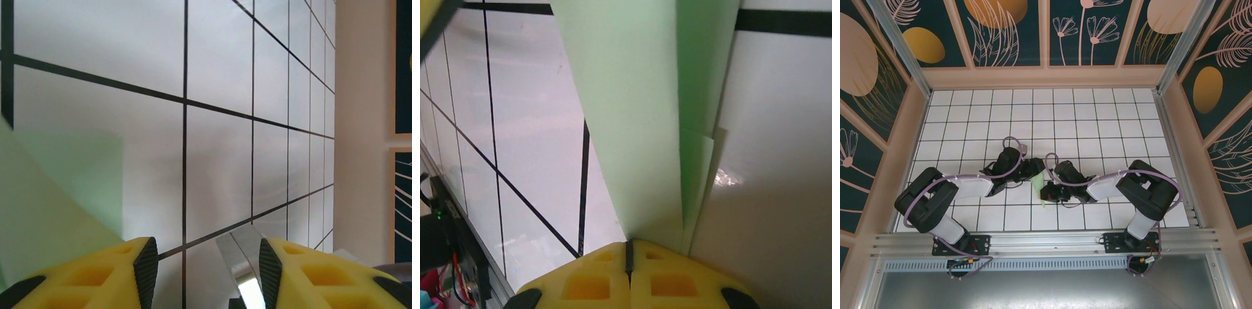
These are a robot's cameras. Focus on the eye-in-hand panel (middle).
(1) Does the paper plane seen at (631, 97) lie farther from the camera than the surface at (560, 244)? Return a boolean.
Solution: false
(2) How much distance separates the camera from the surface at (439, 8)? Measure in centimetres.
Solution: approx. 6.0 centimetres
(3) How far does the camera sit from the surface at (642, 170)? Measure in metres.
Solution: approx. 0.083 metres
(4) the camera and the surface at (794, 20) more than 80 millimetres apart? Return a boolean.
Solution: false
